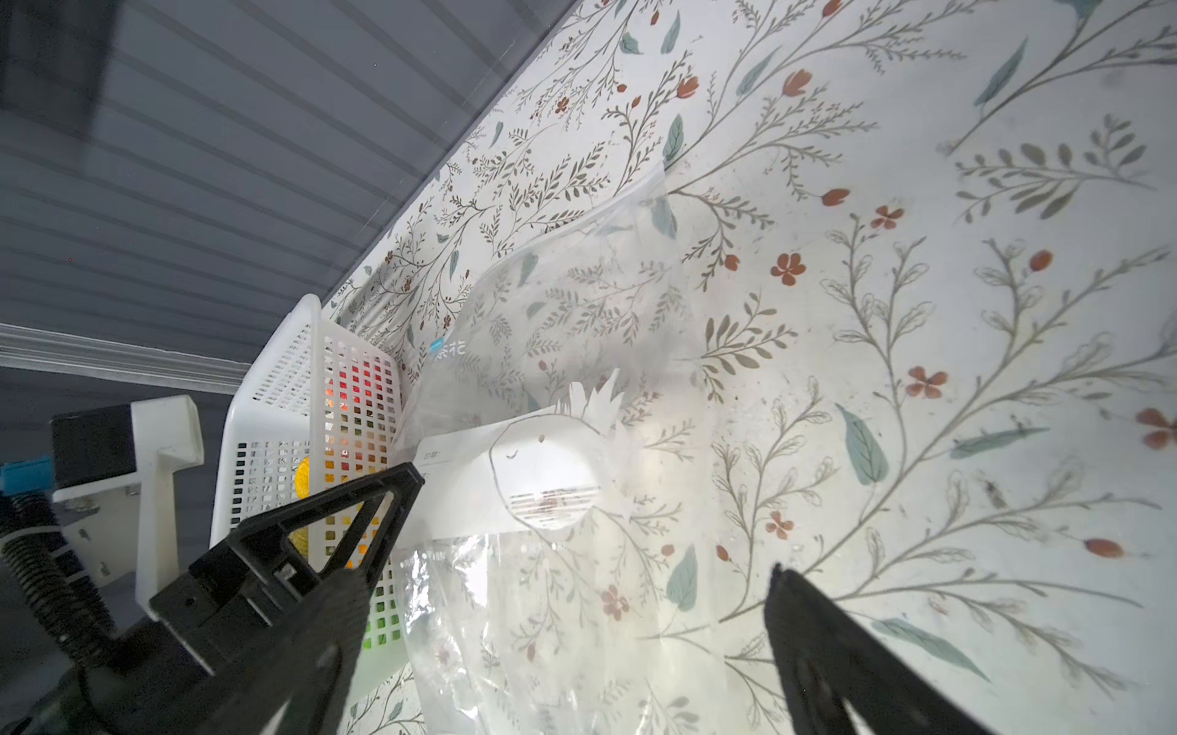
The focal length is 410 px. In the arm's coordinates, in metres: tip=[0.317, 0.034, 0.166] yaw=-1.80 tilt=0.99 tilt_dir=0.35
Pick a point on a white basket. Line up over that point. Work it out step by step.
White basket: pixel (316, 373)
Where the gripper would land: (755, 540)
Error right in the picture ≈ -0.314 m
Error up in the picture ≈ 0.116 m
Picture right, in the arm's axes = (cos(yaw), sin(yaw)) = (cos(-1.80), sin(-1.80)) = (-0.227, -0.974)
Picture up, in the arm's axes = (-sin(yaw), cos(yaw)) = (0.974, -0.227)
Move = error right × picture right + error up × picture up = -0.314 × (-0.227, -0.974) + 0.116 × (0.974, -0.227) = (0.184, 0.280) m
Goal = tip + move = (0.317, 0.034) + (0.184, 0.280) = (0.501, 0.314) m
Distance to move = √(0.184² + 0.280²) = 0.335 m
Lined up before the move (within 0.02 m)? 0.335 ≥ 0.02, so no
